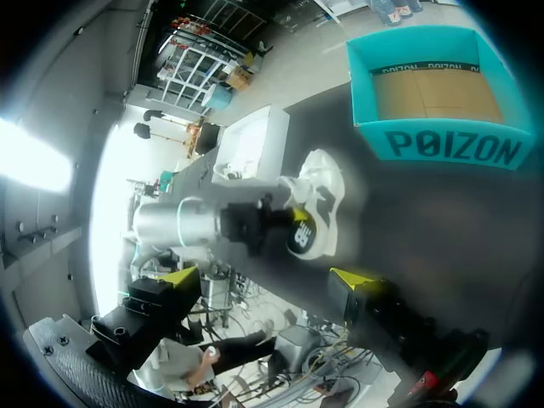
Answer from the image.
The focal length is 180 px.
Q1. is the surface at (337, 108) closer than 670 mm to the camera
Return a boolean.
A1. true

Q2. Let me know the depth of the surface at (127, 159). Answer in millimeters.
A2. ~3357 mm

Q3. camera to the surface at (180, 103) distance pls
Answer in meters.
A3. ~3.972 m

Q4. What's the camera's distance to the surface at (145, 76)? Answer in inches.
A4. ~122.4 in

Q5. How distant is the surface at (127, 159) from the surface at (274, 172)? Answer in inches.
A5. ~179.3 in

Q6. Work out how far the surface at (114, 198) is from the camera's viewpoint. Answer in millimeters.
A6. ~3173 mm

